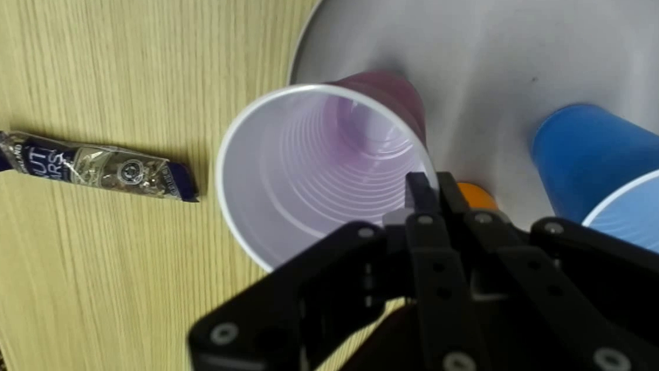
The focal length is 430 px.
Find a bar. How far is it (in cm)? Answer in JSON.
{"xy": [94, 167], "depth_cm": 32.8}
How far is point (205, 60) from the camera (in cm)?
30.3
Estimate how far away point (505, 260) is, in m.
0.100
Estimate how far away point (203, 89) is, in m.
0.312
